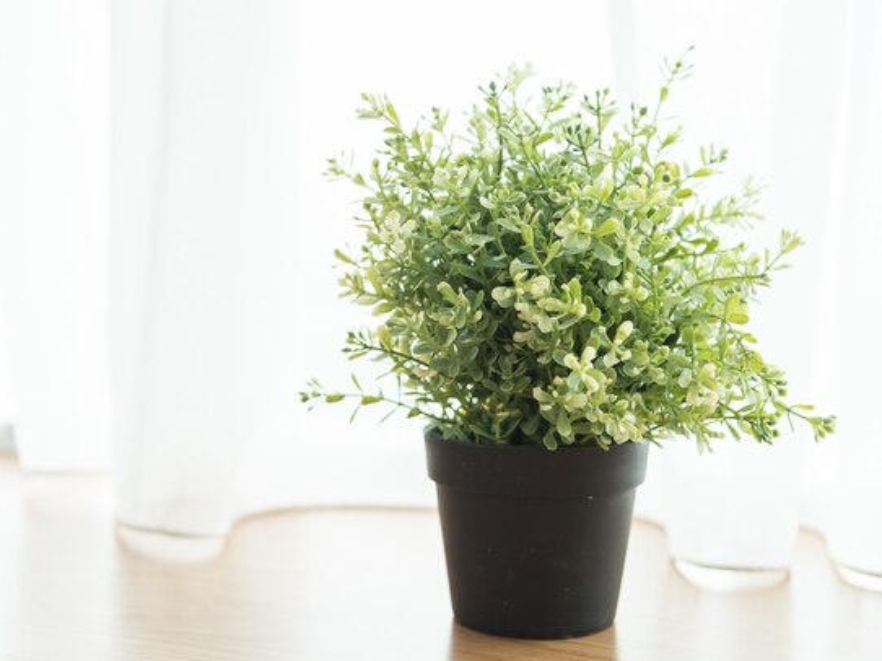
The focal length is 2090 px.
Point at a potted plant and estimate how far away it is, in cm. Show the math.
Position in the image: (555, 329)
Opposite edges: (526, 70), (560, 637)
Size in pixels = √((560 - 526)² + (637 - 70)²) = 568 px
Actual size ≈ 24.4 cm
Depth = focal length · actual size / size in pixels = 2090 · 24.4 / 568 = 89.8 cm
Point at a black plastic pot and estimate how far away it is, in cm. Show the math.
Position in the image: (534, 533)
Opposite edges: (427, 438), (615, 604)
Size in pixels = √((615 - 427)² + (604 - 438)²) = 251 px
Actual size ≈ 10.9 cm
Depth = focal length · actual size / size in pixels = 2090 · 10.9 / 251 = 90.8 cm
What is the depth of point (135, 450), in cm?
112.9
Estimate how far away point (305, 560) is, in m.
1.064
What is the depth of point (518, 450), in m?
0.895
